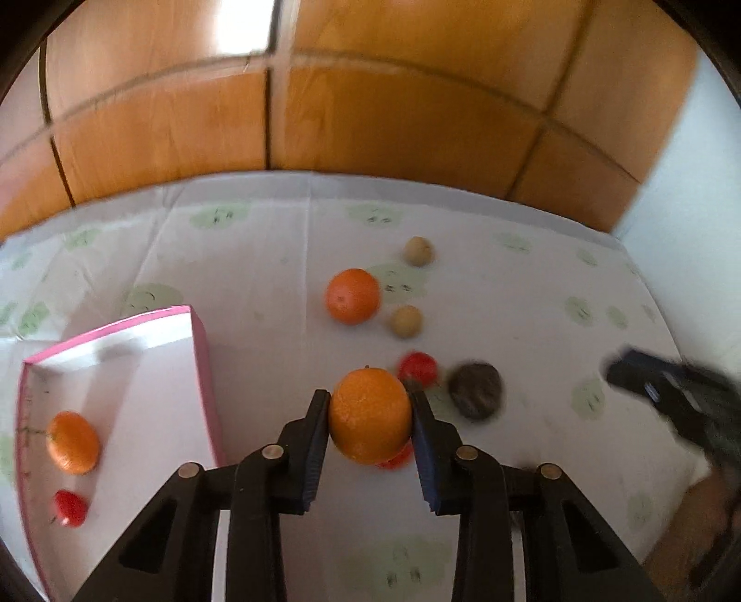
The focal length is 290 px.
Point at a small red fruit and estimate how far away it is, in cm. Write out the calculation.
Location: (417, 366)
Edges: (415, 381), (423, 353)
Apparent span = √((423 - 415)² + (381 - 353)²) = 29 px
True span ≈ 1.9 cm
Distance = focal length · true span / apparent span = 290 · 1.9 / 29 = 19.0 cm
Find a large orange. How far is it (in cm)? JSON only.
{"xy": [369, 406], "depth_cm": 9.6}
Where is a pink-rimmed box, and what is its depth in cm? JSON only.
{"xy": [137, 375], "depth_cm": 14.4}
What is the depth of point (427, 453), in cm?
7.9
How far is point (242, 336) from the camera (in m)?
0.184
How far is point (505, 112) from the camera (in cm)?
28.1
